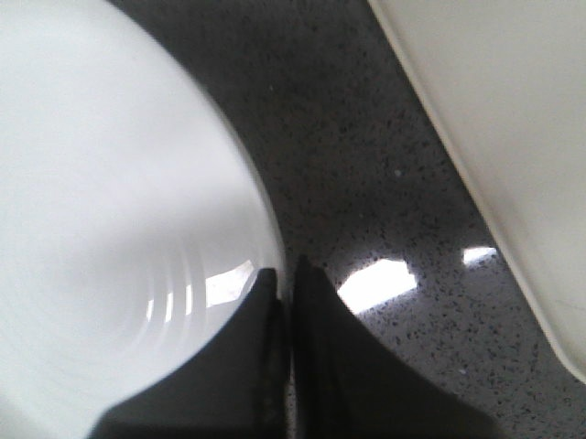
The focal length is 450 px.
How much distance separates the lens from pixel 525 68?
185mm

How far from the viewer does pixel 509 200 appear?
0.629 ft

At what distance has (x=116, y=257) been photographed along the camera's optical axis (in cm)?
16.6

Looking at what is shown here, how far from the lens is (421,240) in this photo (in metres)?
0.205

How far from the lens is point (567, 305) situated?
19.0cm

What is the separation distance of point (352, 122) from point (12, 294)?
157mm

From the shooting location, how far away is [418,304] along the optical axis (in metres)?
0.207

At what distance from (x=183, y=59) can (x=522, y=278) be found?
18.7 centimetres

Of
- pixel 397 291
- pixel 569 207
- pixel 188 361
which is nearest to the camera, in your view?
pixel 188 361

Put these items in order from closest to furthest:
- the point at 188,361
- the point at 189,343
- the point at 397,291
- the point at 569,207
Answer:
1. the point at 188,361
2. the point at 189,343
3. the point at 569,207
4. the point at 397,291

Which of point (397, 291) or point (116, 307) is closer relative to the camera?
point (116, 307)

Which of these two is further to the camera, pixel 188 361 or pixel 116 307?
pixel 116 307

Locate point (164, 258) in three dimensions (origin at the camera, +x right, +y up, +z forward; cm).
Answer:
(-4.7, -2.2, 16.3)

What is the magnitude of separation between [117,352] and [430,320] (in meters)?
0.134

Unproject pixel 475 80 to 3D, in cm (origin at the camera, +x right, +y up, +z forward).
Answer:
(7.7, 5.0, 19.1)

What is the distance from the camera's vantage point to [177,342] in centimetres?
16.6

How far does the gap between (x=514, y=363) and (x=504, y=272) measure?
4.1 centimetres

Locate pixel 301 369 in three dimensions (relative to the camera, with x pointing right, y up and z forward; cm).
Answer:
(0.2, -3.6, 9.5)

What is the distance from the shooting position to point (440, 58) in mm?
193

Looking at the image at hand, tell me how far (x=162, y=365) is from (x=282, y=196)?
92 mm

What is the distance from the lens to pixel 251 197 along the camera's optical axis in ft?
0.514

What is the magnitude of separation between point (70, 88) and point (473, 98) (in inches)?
6.20

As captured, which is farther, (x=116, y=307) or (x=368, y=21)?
(x=368, y=21)
